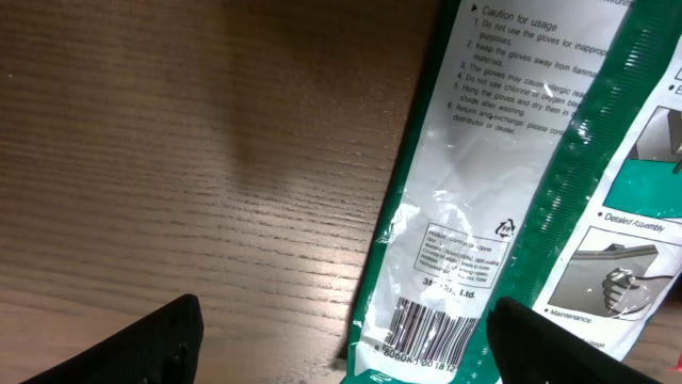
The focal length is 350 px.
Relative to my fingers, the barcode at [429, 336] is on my right.
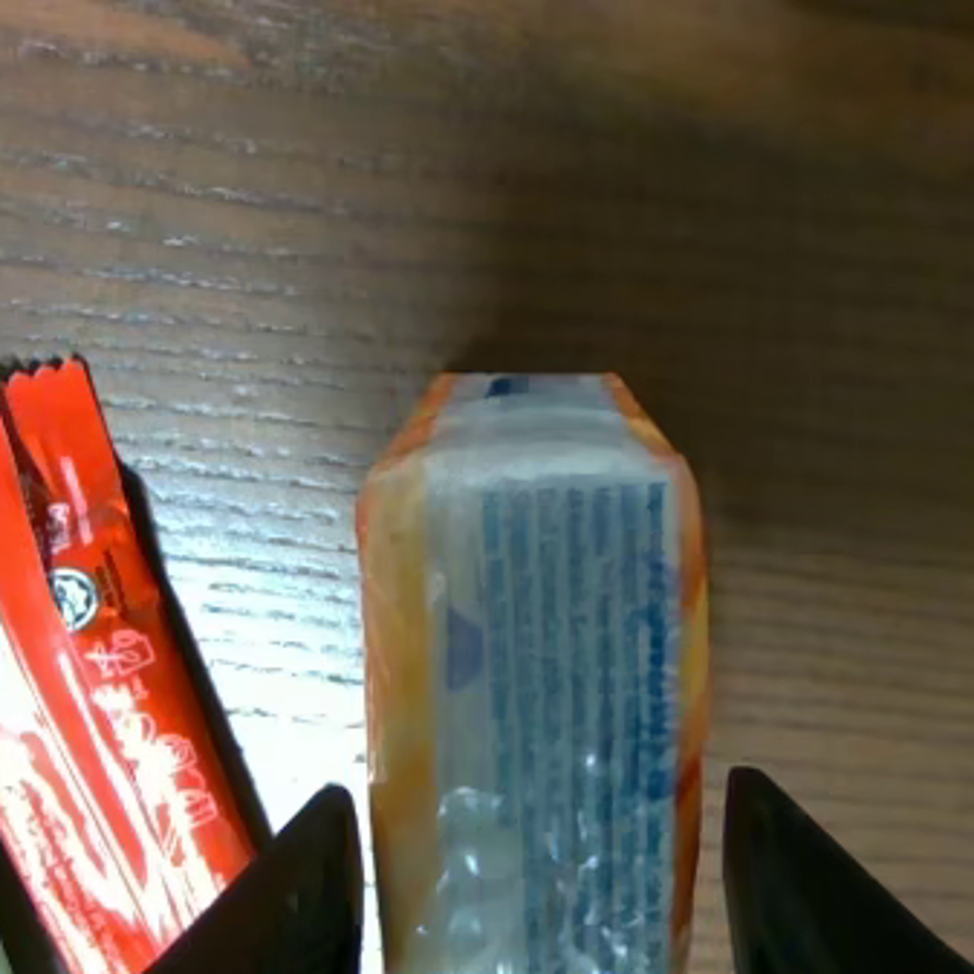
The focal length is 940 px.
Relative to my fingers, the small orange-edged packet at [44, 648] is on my left.
